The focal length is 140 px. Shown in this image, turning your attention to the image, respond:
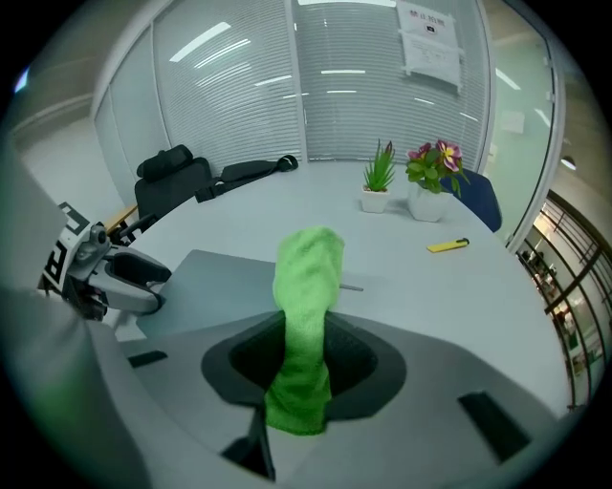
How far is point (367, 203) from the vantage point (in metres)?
0.27

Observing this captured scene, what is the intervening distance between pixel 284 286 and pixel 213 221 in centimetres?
31.0

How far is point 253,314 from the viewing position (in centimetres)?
12.5

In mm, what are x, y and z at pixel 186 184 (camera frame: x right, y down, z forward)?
(-803, -386, 786)

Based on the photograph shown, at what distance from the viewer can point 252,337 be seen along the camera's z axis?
63 millimetres

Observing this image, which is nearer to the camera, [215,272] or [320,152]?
[215,272]

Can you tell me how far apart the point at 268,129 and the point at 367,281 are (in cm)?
89.9

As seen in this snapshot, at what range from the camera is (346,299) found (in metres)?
0.14

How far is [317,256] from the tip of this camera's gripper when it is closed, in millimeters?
45

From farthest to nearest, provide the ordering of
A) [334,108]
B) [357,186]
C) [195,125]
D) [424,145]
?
[195,125], [334,108], [357,186], [424,145]

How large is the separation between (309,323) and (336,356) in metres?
0.03

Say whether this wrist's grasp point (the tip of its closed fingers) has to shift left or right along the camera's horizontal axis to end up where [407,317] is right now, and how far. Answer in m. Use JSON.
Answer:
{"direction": "right", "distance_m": 0.111}

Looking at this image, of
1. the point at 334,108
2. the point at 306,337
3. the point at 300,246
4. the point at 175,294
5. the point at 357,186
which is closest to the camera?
the point at 306,337

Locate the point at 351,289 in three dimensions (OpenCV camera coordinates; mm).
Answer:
(52, 55, 153)

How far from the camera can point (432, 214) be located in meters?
0.22

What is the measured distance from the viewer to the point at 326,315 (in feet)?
0.31

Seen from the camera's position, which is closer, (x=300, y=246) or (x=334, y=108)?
(x=300, y=246)

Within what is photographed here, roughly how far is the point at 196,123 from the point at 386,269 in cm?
129.0

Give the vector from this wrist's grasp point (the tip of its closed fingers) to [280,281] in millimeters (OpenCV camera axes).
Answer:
(-11, -22, 1)

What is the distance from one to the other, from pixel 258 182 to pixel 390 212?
0.47 m

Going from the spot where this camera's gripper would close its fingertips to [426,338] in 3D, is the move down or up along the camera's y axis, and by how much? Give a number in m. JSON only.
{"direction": "down", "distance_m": 0.040}

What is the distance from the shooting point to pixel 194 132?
71.5 centimetres

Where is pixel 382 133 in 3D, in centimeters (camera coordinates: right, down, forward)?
(40.4, -55.8, 58.6)

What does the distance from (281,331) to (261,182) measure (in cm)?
54.3

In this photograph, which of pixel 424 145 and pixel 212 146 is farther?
pixel 212 146

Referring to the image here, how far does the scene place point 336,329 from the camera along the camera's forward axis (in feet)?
0.26

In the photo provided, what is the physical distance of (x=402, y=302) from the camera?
13.1cm
